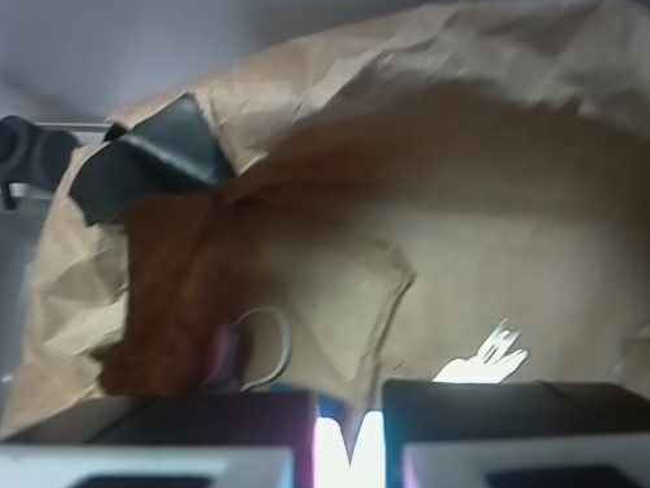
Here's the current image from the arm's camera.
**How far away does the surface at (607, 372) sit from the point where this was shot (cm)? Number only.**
16.5

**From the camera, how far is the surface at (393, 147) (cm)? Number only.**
17.8

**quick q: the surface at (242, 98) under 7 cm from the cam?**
no

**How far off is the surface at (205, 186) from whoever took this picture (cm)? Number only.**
11.0

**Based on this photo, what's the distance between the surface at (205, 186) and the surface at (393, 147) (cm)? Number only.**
9.3

